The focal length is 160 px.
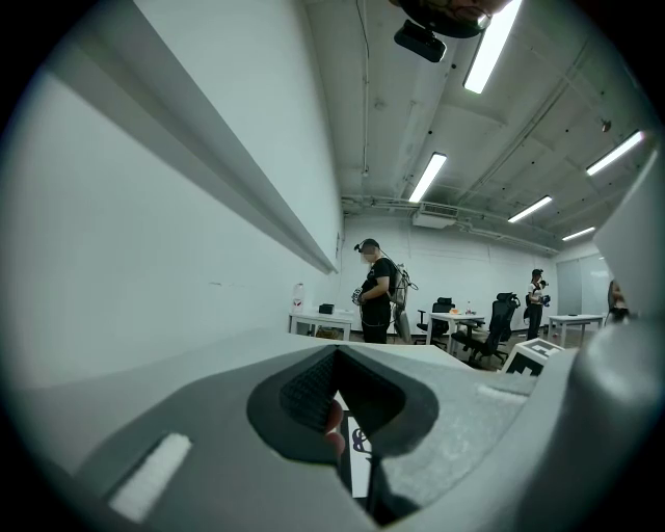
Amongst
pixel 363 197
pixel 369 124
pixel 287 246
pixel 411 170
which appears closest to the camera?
pixel 287 246

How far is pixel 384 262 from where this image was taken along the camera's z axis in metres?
1.454

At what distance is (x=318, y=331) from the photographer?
230.7 cm

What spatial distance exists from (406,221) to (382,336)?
10.571 ft

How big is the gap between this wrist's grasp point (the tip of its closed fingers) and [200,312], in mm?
642

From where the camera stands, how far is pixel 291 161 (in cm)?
81.9

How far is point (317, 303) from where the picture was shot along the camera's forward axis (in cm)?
228.8

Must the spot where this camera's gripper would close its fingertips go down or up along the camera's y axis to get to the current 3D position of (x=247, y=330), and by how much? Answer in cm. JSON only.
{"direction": "down", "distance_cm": 29.2}

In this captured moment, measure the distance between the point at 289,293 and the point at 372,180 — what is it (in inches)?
106.75

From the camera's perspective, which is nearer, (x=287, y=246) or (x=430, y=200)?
(x=287, y=246)

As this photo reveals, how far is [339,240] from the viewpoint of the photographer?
3.215m

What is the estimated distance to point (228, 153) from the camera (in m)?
0.455

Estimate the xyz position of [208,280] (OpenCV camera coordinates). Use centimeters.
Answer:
(-49.3, 5.0, 52.2)

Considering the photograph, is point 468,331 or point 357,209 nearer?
point 468,331

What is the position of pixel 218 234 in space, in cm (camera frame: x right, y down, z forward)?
(-47.7, -13.8, 56.0)

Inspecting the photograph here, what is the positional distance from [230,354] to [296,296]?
1014 millimetres

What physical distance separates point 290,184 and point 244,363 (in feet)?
2.980

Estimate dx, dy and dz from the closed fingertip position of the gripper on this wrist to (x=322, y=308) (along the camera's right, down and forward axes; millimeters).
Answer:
(-120, 365, 1460)

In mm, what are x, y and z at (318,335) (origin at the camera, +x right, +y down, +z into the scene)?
(-231, 1043, 2288)

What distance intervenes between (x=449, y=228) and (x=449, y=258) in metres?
0.832

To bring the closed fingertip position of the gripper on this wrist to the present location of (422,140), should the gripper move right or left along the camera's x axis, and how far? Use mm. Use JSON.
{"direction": "right", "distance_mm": 1249}

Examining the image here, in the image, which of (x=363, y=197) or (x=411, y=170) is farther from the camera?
(x=363, y=197)

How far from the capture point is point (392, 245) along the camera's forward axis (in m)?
3.627

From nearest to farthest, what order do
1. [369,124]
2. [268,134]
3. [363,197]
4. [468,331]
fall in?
1. [268,134]
2. [468,331]
3. [369,124]
4. [363,197]

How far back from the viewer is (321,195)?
1.594 meters

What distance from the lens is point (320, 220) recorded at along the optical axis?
5.368ft

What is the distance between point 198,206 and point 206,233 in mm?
106
